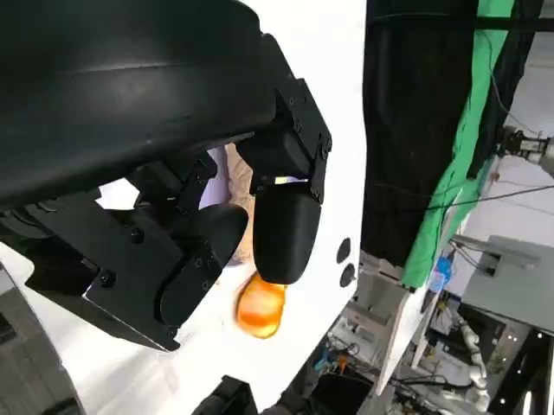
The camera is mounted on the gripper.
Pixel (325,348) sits 1413 millimetres from the camera.
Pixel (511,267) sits 1378 millimetres from the camera.
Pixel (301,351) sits 669 millimetres from the camera.
